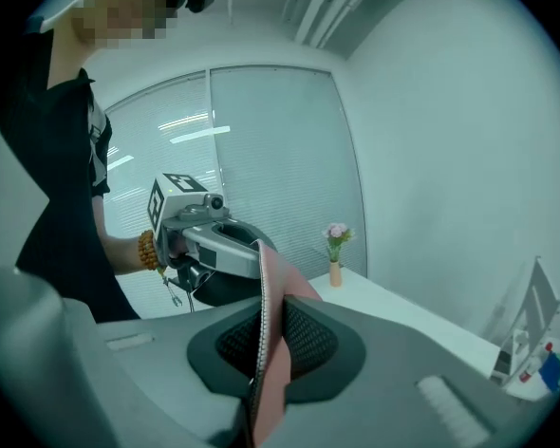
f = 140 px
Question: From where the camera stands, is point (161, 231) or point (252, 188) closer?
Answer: point (161, 231)

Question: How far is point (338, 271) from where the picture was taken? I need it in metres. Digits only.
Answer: 0.665

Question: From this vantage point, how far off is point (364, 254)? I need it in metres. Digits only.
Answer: 1.199

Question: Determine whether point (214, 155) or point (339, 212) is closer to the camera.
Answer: point (214, 155)

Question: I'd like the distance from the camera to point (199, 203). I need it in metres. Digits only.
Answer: 0.185

